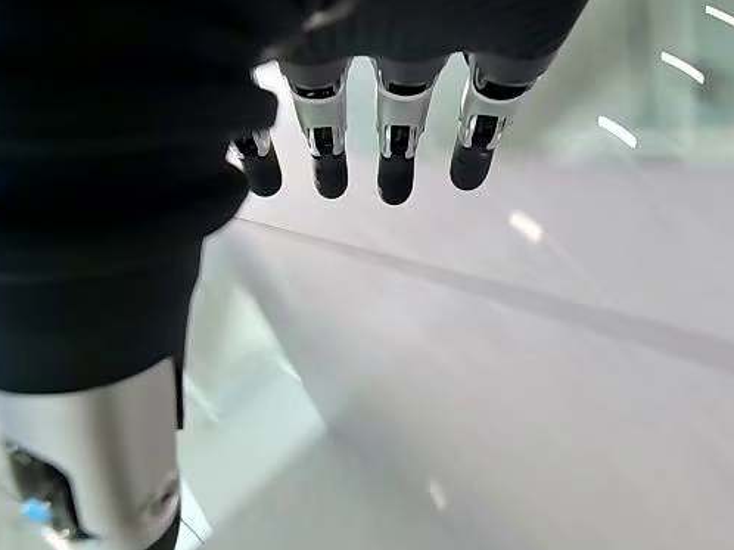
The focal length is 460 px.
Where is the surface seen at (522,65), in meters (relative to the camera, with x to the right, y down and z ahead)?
(0.038, -0.051, 0.118)

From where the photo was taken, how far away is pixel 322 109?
178mm

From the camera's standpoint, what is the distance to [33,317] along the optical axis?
0.205ft

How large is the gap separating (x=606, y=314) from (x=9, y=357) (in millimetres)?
618

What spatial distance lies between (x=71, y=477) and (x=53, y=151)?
9.6 centimetres

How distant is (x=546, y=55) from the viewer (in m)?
0.114

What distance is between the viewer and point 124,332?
0.233ft

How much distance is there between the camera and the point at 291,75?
0.153 metres

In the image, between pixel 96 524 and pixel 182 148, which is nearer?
pixel 182 148

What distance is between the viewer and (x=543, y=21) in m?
0.098

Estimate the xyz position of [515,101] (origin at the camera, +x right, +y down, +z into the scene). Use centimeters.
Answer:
(4.7, -5.5, 15.3)

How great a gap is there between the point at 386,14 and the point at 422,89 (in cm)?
8.2

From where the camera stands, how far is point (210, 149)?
0.203 feet

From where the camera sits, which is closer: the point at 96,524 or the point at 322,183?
the point at 96,524

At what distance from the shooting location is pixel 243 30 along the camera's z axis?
0.063m

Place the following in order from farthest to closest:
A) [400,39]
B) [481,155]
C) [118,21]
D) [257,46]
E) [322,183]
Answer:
[322,183] > [481,155] > [400,39] > [257,46] > [118,21]

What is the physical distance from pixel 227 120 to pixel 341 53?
0.057 meters

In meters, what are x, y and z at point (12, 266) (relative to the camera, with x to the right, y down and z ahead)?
(-0.041, -0.001, 0.054)

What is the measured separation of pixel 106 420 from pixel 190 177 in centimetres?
7.1

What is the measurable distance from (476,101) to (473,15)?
5.9 centimetres

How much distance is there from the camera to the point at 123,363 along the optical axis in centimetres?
9.1

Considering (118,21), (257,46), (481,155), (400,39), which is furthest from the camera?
(481,155)
